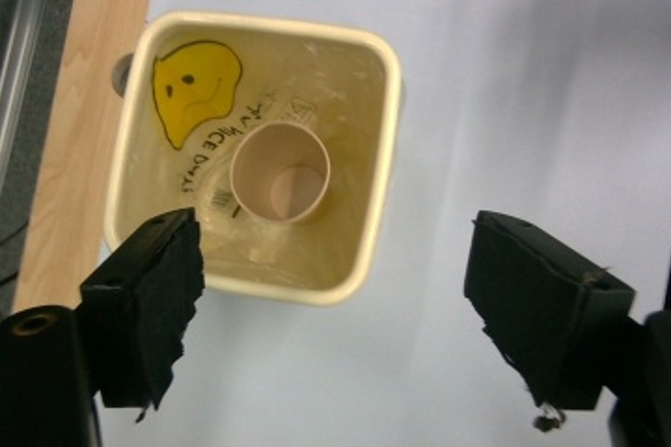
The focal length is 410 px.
<question>Hey, how wide's the yellow face sticker (centimeters)? Just the number.</question>
<answer>6.6</answer>
<question>What's the distance from my viewpoint to the yellow face sticker (centimeters)? Just the number.</question>
<answer>27.7</answer>
